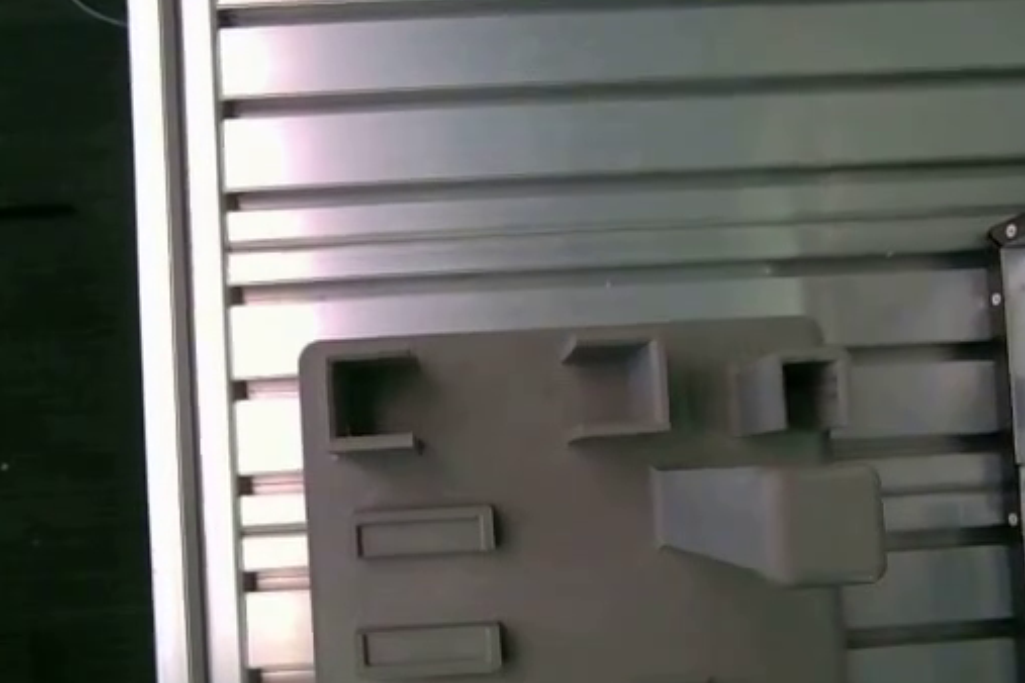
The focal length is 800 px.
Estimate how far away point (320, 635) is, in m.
0.323
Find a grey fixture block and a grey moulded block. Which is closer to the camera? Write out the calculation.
Grey fixture block: at (805, 528), depth ≈ 18.9 cm
Grey moulded block: at (621, 368), depth ≈ 32.7 cm
Compare the depths: 18.9 < 32.7
Answer: grey fixture block
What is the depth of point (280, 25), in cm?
33.9
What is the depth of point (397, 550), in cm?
31.6
